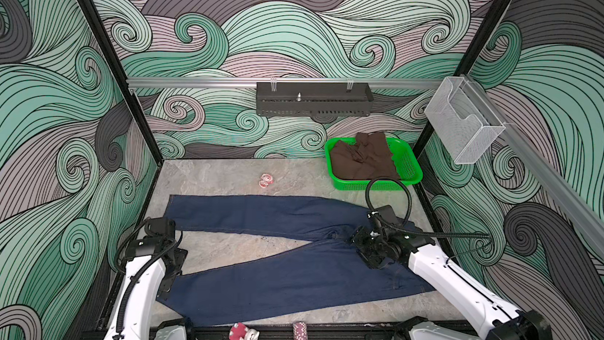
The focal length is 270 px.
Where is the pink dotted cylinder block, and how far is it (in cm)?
(300, 332), 74.7 cm
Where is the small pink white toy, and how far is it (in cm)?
(266, 179), 113.1 cm
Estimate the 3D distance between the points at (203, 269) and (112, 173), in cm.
46.4
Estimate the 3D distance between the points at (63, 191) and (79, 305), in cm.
33.4
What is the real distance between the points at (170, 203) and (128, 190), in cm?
16.2
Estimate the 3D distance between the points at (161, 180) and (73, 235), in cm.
44.8
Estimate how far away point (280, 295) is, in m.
0.851
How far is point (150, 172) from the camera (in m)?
1.211
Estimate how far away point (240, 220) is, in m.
1.030
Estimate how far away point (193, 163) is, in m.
1.243
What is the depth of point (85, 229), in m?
0.797
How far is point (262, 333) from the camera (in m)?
0.787
